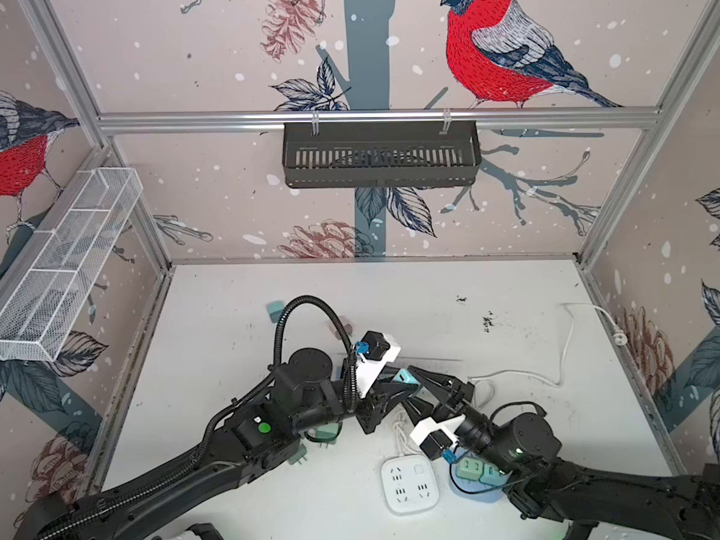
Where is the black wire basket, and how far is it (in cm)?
(318, 154), 95.5 cm
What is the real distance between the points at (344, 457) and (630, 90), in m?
0.951
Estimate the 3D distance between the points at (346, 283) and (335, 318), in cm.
62.5
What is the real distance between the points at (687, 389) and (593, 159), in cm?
54.3
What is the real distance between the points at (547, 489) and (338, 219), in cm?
81.3
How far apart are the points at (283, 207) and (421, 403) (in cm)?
66.4
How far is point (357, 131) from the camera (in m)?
0.944
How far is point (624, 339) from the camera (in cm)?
109.2
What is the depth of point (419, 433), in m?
0.598
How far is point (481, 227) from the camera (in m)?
1.208
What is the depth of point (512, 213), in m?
1.173
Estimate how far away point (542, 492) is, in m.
0.607
